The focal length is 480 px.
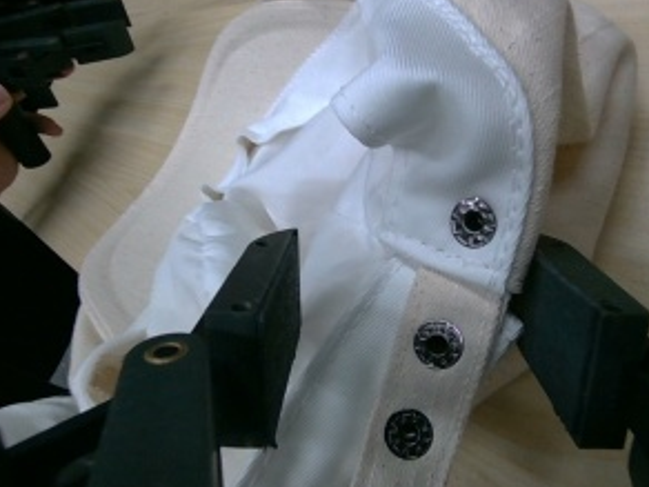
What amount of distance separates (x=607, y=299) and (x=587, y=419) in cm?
1.9

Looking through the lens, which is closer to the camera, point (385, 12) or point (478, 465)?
point (385, 12)

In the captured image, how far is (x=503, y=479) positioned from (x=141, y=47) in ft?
1.42

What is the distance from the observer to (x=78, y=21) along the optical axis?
0.37m

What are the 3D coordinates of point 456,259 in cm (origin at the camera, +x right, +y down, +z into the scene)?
(2.4, 0.3, 8.5)

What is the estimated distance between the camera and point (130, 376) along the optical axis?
2.55 inches

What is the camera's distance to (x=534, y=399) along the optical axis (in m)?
0.14

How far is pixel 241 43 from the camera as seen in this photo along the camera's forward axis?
252 millimetres

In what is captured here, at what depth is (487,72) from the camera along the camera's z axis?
0.290 feet

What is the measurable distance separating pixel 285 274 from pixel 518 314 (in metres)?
0.04

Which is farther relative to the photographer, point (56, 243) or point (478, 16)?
point (56, 243)

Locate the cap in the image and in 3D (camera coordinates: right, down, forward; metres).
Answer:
(427, 78), at (0.018, -0.028, 0.081)

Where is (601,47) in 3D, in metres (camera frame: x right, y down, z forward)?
(0.075, -0.053, 0.124)

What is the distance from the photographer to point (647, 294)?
126 mm

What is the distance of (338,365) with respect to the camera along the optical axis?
3.78 inches

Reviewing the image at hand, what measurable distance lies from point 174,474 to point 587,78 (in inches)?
5.02

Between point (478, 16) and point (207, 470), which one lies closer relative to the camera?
point (207, 470)

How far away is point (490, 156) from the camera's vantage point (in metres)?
0.08
